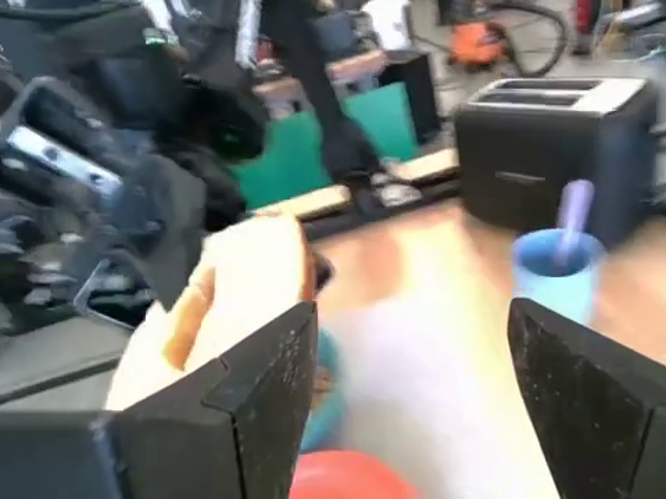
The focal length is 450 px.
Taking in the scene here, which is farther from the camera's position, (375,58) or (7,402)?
(375,58)

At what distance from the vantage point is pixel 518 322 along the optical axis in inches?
3.83

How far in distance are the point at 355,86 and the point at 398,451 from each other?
1.772 m

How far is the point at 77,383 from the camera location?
68.1 cm

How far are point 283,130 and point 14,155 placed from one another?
1.614 metres

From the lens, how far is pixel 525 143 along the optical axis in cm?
53.0

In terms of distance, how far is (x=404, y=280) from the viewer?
0.627 metres

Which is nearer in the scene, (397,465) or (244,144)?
(244,144)

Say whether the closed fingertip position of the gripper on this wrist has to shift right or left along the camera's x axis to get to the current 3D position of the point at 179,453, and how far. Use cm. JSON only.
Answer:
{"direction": "left", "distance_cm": 3.4}

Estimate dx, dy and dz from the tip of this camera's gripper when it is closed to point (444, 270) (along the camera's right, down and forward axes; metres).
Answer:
(0.137, 0.012, 0.508)

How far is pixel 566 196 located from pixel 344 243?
35.4cm

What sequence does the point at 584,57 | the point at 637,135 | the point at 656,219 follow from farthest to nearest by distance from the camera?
the point at 584,57
the point at 656,219
the point at 637,135

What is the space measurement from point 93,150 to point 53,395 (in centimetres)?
59.3

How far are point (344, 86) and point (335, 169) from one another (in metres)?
1.361

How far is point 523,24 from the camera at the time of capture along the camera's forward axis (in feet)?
12.880

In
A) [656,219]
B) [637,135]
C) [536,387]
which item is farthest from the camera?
[656,219]

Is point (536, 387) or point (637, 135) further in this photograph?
point (637, 135)

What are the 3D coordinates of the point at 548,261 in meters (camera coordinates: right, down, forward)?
(0.227, 0.012, 0.455)

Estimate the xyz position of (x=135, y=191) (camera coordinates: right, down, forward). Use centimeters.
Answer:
(-9.5, -2.8, 22.5)

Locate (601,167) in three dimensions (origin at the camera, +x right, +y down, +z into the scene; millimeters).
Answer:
(298, -92, 475)

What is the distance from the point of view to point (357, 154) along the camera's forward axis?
698mm

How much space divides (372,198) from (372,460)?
0.466 metres

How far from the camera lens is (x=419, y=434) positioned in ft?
1.404

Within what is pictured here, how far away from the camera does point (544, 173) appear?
53.1 centimetres

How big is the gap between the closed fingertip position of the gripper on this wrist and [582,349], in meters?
0.042

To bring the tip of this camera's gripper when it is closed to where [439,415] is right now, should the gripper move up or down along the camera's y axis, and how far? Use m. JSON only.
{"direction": "down", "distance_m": 0.146}

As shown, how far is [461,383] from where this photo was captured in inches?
18.10
